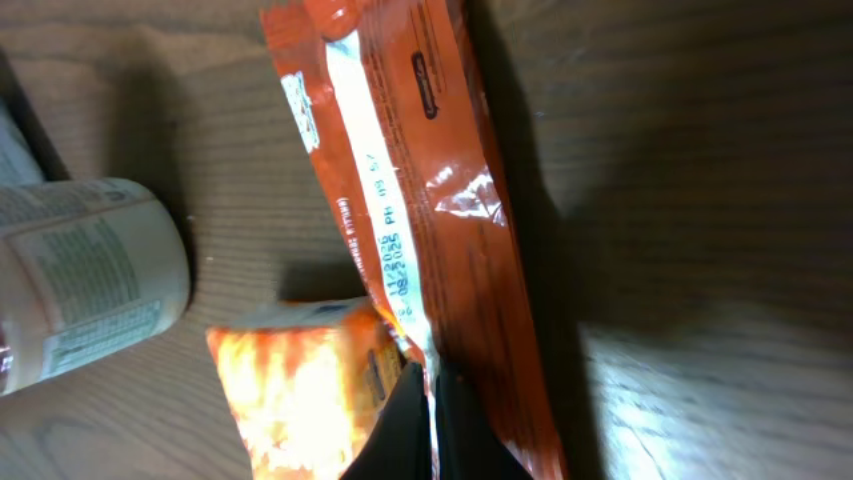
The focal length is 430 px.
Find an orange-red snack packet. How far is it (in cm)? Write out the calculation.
Pixel: (371, 55)
Opposite edges: (355, 258), (511, 218)
Apparent size = √((511 - 355)² + (258 - 218)²) = 161 px
Real size ≈ 3.7 cm
Depth = focal length · real size / apparent size = 430 · 3.7 / 161 = 9.9 cm
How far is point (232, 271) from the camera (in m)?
0.16
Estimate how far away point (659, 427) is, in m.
0.10
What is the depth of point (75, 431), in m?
0.27
